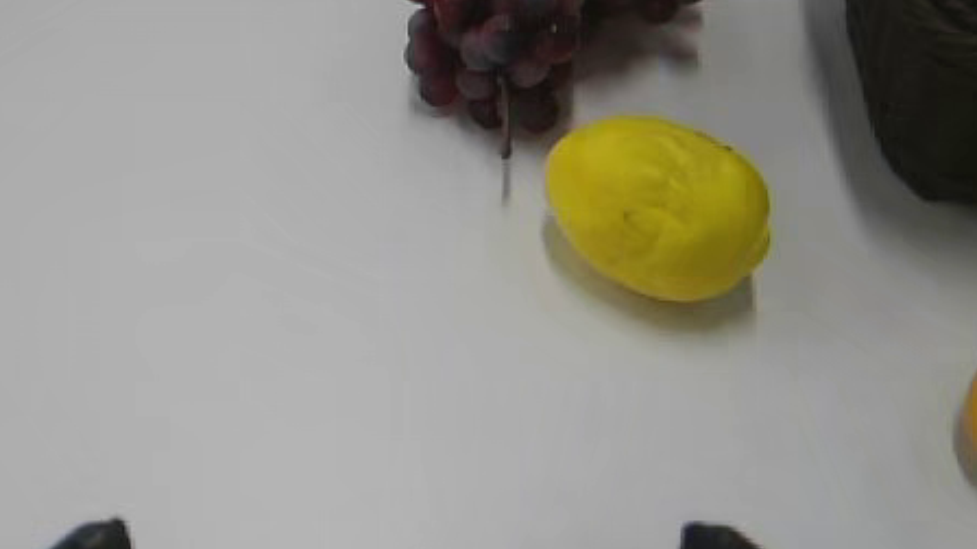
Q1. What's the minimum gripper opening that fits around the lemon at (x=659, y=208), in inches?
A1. 3.4 inches

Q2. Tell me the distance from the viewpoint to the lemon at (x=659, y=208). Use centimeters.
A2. 37.8 centimeters

